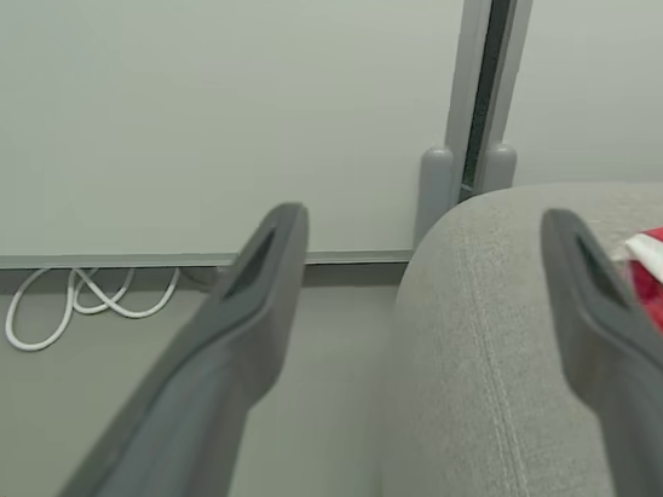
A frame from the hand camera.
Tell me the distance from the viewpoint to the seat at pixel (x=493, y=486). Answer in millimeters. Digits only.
268

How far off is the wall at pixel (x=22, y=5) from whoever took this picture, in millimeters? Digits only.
589

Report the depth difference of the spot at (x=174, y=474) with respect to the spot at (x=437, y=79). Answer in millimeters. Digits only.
-571

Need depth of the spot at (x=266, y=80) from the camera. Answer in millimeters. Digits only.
639

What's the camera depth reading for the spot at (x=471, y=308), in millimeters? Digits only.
354

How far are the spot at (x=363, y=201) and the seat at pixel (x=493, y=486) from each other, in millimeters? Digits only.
504

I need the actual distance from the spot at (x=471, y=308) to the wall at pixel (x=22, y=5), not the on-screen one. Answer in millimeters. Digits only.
520

